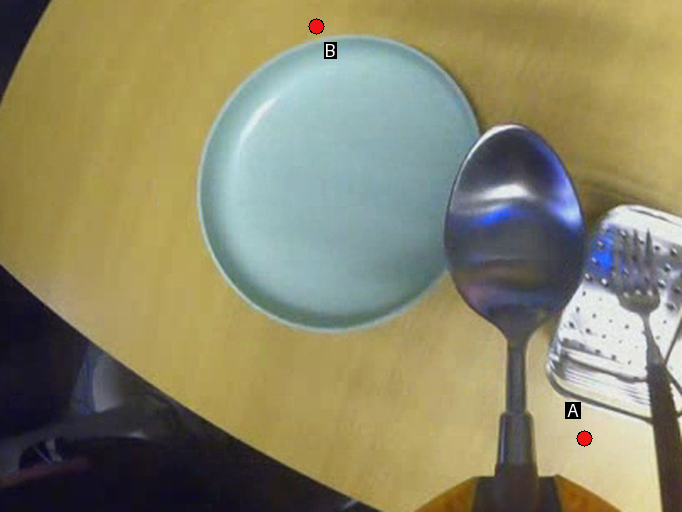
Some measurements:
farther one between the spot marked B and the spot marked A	the spot marked B
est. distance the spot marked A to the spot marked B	38 centimeters
